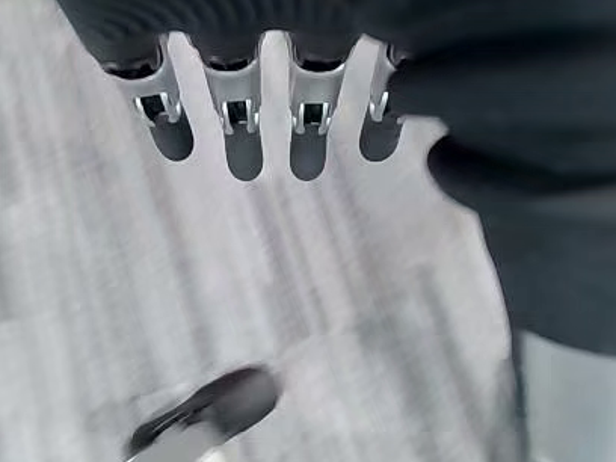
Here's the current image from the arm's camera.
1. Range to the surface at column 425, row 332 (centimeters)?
Around 61.4cm.
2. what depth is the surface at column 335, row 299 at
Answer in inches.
Around 23.6in.
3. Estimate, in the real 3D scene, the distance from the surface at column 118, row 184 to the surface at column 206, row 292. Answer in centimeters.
Around 17.1cm.
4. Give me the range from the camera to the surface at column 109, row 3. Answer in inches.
Around 3.2in.
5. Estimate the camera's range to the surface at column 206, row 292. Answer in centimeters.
Around 56.4cm.
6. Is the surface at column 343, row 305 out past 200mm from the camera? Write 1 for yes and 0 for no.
1
